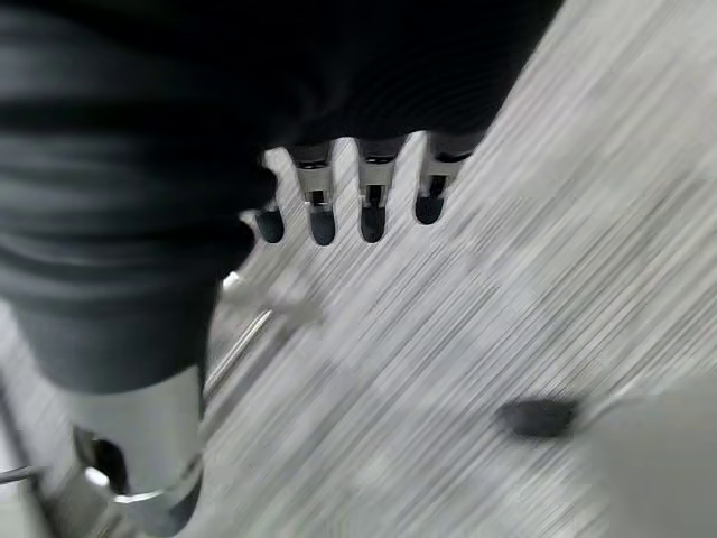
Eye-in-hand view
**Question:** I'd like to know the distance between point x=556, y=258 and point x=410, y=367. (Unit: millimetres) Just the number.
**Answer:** 293

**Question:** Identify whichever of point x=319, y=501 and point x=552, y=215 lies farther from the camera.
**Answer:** point x=319, y=501

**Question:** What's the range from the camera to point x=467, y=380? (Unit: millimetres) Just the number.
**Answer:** 590

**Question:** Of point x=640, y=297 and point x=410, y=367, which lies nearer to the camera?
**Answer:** point x=640, y=297

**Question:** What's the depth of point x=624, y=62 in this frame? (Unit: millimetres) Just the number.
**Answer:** 540

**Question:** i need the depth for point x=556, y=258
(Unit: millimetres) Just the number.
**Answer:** 552

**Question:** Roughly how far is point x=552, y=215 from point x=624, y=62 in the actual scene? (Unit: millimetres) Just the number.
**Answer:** 255

